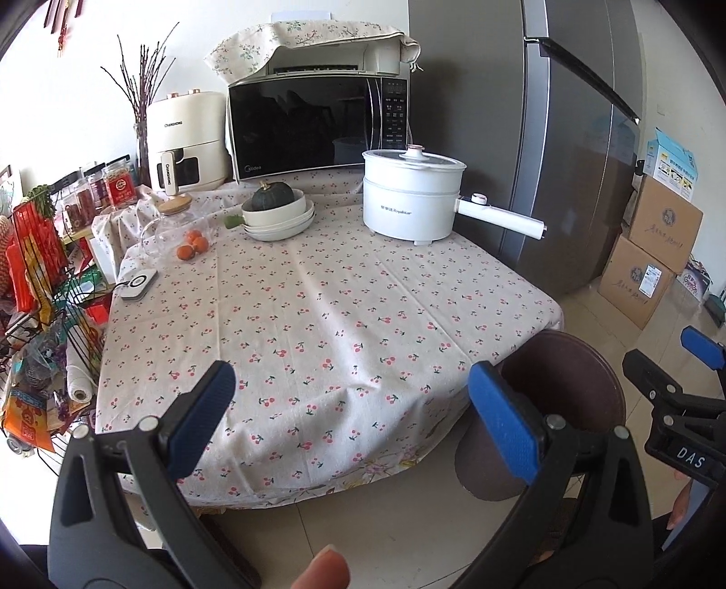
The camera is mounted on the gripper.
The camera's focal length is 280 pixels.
### Where in the image can you see the wooden lid?
x=174, y=203

### What depth does the camera see the surface at x=121, y=271 at?
The camera is 20.0 inches from the surface at x=121, y=271.

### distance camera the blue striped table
There isn't a blue striped table in this view.

### How much distance separates the camera from the table at pixel x=318, y=316?
Roughly 16.1 inches from the viewpoint.

### Give a pixel on a dark green squash, and its distance along the optical axis in inches.
x=272, y=195, 22.6 inches

### Measure how far the surface at x=196, y=180 and the surface at x=472, y=224 are from each other.
Around 31.0 inches, point to point.

